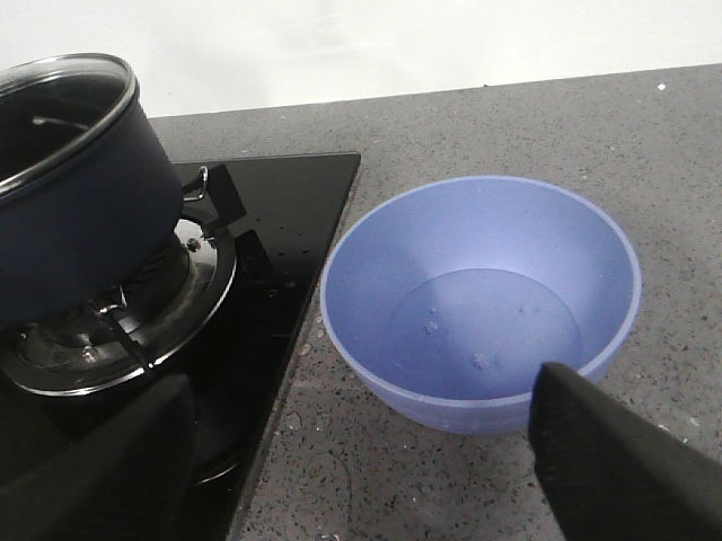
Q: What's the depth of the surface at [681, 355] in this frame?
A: 289 mm
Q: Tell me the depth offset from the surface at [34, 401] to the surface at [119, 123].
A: -56 mm
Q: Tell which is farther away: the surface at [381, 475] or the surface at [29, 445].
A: The surface at [29, 445]
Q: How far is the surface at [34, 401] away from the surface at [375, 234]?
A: 243 mm
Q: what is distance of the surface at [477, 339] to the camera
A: 313 mm
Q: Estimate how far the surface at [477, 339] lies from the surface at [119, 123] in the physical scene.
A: 229 mm
